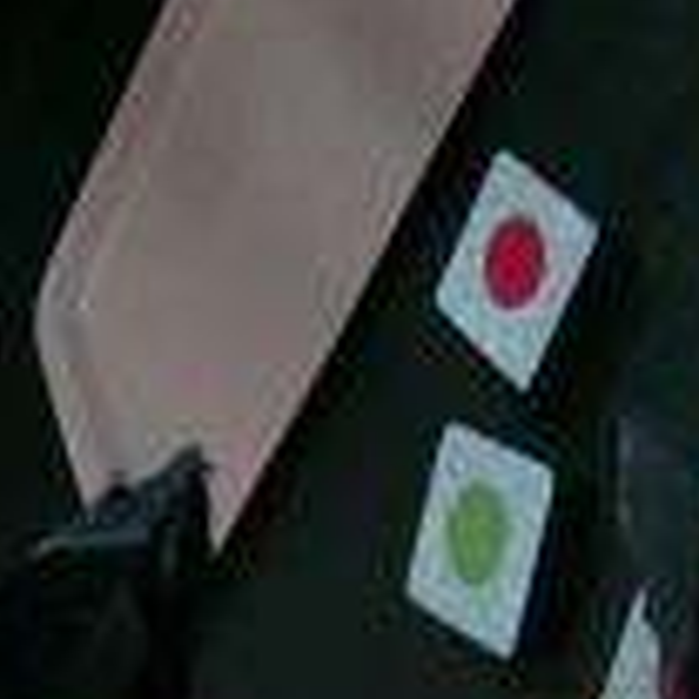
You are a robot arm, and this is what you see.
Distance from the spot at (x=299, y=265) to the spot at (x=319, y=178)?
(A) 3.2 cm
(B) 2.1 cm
B
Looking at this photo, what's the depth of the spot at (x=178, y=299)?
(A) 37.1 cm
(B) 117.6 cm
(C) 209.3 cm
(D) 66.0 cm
A
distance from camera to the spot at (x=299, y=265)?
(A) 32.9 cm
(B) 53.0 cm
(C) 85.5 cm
A
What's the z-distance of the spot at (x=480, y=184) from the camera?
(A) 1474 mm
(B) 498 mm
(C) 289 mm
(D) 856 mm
C
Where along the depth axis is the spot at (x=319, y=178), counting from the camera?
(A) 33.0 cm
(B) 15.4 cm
A
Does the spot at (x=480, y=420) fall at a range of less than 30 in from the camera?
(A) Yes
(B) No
A
